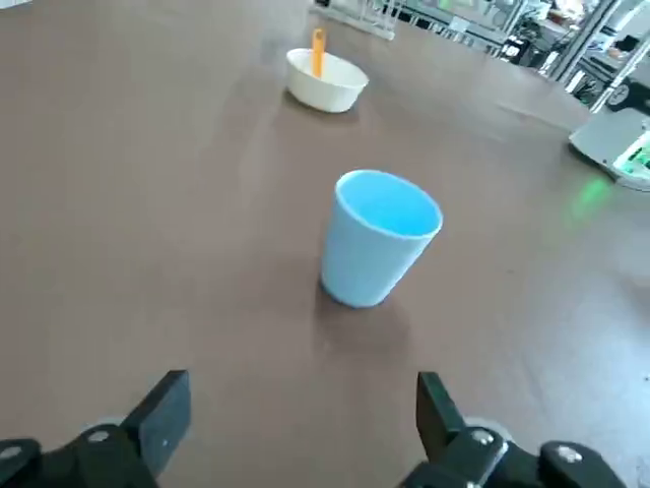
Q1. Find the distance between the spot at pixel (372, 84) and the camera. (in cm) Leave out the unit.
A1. 71.0

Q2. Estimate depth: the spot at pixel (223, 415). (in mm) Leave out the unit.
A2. 221

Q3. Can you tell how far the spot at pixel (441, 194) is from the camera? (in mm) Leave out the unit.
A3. 489

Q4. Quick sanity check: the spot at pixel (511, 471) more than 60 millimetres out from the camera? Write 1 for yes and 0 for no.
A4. 1

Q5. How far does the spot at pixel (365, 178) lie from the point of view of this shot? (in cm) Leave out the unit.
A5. 29.3

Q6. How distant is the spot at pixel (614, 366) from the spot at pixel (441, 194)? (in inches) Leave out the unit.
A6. 9.9

